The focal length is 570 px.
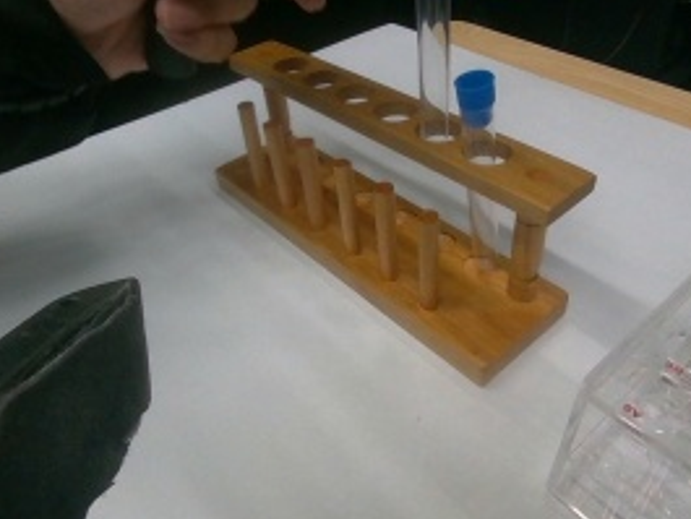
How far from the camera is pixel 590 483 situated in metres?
0.223

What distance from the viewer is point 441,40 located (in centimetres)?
24.9

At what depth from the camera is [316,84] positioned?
340 millimetres

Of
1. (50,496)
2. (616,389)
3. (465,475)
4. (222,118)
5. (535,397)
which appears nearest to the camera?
(50,496)

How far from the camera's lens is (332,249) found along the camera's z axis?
1.062 feet

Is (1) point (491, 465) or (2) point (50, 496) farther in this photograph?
(1) point (491, 465)

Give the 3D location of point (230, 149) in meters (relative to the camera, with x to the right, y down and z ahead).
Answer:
(-0.089, -0.085, 0.448)

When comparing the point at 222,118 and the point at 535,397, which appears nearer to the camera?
the point at 535,397

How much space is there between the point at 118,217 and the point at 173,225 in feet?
0.142

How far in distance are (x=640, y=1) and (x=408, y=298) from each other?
4.597 ft

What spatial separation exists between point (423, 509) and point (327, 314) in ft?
0.384

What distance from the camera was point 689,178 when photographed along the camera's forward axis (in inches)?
14.49

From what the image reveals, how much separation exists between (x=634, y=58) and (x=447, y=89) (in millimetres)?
1448

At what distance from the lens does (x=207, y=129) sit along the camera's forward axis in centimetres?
47.5

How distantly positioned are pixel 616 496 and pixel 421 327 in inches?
4.35

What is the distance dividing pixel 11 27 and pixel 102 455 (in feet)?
0.803

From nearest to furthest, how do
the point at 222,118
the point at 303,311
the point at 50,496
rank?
1. the point at 50,496
2. the point at 303,311
3. the point at 222,118

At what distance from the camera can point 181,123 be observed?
487mm

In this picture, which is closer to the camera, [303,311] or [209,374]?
[209,374]

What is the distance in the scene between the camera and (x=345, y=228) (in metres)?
0.307

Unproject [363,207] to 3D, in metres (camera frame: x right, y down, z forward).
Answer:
(0.012, -0.032, 0.354)

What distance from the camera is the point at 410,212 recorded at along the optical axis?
344 mm

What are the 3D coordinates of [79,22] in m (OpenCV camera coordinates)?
(-0.118, -0.106, 0.257)
